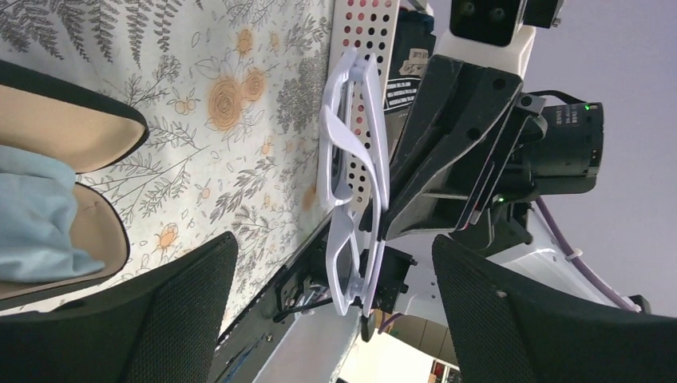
remaining end effector advance to the case at (64, 123) (centimetres):
4.8
the light blue cloth at (41, 258) from gripper fingertips (centimetres):
12.9
the case at (64, 123) lateral side vs the fingertips:
left
